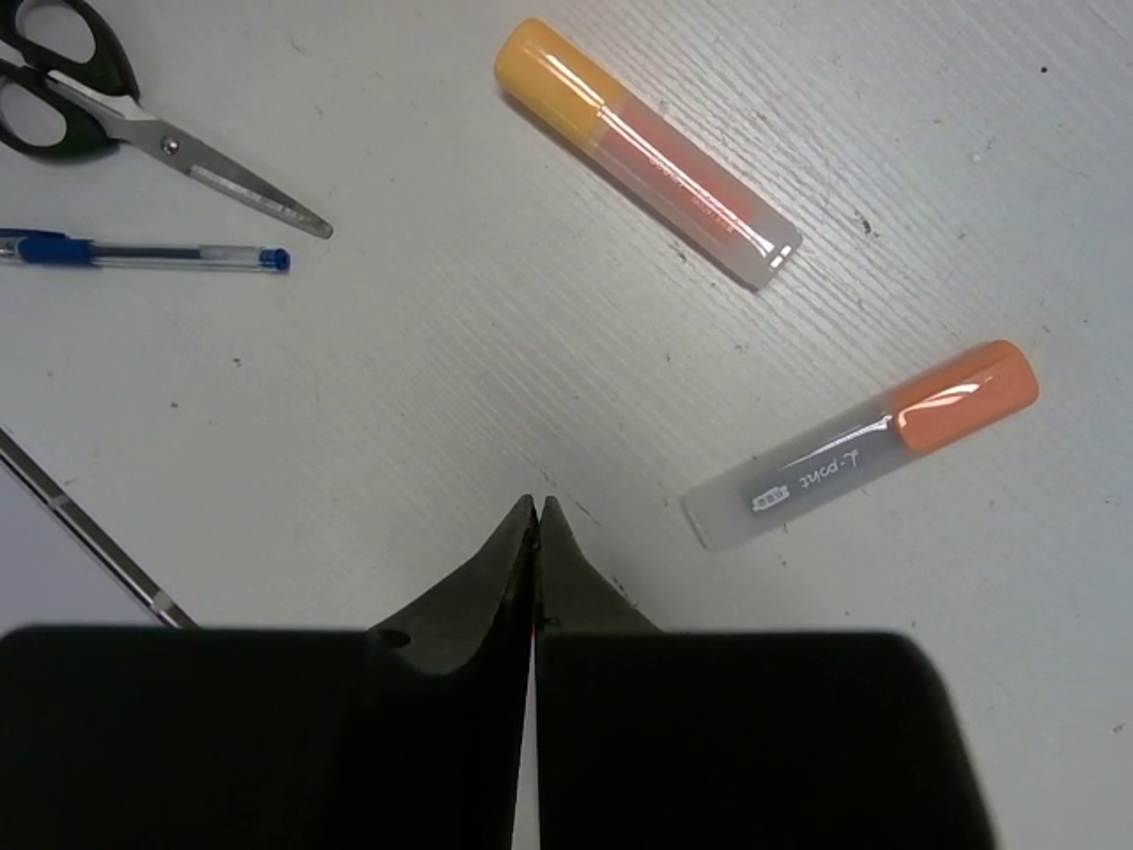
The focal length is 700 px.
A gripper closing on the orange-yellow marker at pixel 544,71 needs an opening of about 0.02 m.
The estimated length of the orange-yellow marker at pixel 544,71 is 0.12 m.
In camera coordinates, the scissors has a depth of 0.27 m.
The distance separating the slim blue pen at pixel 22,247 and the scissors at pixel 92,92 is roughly 0.07 m.
